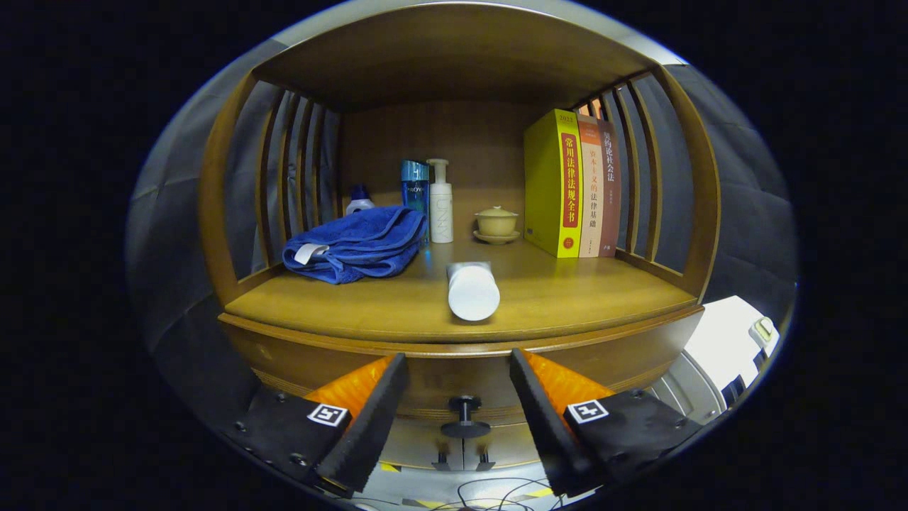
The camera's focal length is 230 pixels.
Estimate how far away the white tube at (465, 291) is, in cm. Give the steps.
Physical size ≈ 4.0 cm
Edge pixels: (447, 292), (499, 291)
Apparent size = √((499 - 447)² + (292 - 291)²) = 52 px
Distance from the camera = focal length · physical size / apparent size = 230 · 4.0 / 52 = 17.7 cm
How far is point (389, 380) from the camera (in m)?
0.107
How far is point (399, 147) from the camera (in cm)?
45.5
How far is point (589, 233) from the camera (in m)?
0.345
